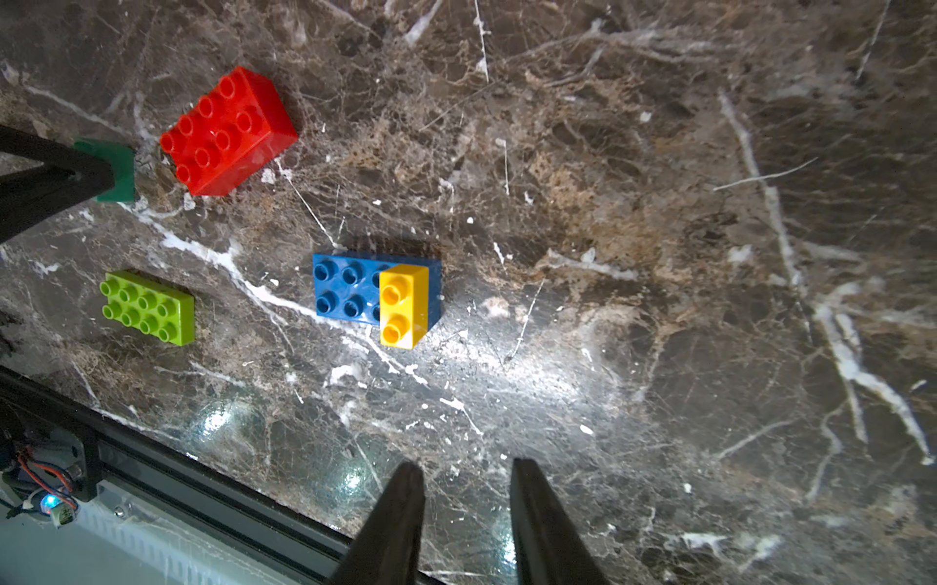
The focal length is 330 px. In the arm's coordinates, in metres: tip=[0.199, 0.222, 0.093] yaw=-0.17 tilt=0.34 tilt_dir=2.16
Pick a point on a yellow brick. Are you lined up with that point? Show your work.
Yellow brick: pixel (405, 281)
Spot straight below the gripper: (507, 356)
Offset right in the picture ≈ -0.039 m
Offset up in the picture ≈ 0.043 m
Picture right, in the arm's axes = (cos(yaw), sin(yaw)) = (cos(-0.17), sin(-0.17)) = (0.986, -0.169)
Picture up, in the arm's axes = (-sin(yaw), cos(yaw)) = (0.169, 0.986)
Move = offset right · picture right + offset up · picture up = -0.039 · (0.986, -0.169) + 0.043 · (0.169, 0.986) = (-0.031, 0.049) m
New position = tip + move = (0.199, 0.222) + (-0.031, 0.049) = (0.168, 0.271) m
Distance to move = √((-0.031)² + 0.049²) = 0.058 m
Lined up (within 0.02 m)? 0.058 ≥ 0.02, so no
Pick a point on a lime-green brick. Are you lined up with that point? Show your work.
Lime-green brick: pixel (144, 305)
Spot straight below the gripper: (507, 356)
Offset right in the picture ≈ -0.239 m
Offset up in the picture ≈ 0.014 m
Picture right, in the arm's axes = (cos(yaw), sin(yaw)) = (cos(-0.17), sin(-0.17)) = (0.986, -0.169)
Picture up, in the arm's axes = (-sin(yaw), cos(yaw)) = (0.169, 0.986)
Move = offset right · picture right + offset up · picture up = -0.239 · (0.986, -0.169) + 0.014 · (0.169, 0.986) = (-0.233, 0.054) m
New position = tip + move = (0.199, 0.222) + (-0.233, 0.054) = (-0.034, 0.276) m
Distance to move = √((-0.233)² + 0.054²) = 0.239 m
Lined up (within 0.02 m)? 0.239 ≥ 0.02, so no
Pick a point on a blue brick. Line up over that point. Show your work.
Blue brick: pixel (346, 275)
Spot straight below the gripper: (507, 356)
Offset right in the picture ≈ -0.079 m
Offset up in the picture ≈ 0.041 m
Picture right, in the arm's axes = (cos(yaw), sin(yaw)) = (cos(-0.17), sin(-0.17)) = (0.986, -0.169)
Picture up, in the arm's axes = (-sin(yaw), cos(yaw)) = (0.169, 0.986)
Move = offset right · picture right + offset up · picture up = -0.079 · (0.986, -0.169) + 0.041 · (0.169, 0.986) = (-0.071, 0.054) m
New position = tip + move = (0.199, 0.222) + (-0.071, 0.054) = (0.128, 0.276) m
Distance to move = √((-0.071)² + 0.054²) = 0.089 m
Already lined up (within 0.02 m)? 0.089 ≥ 0.02, so no
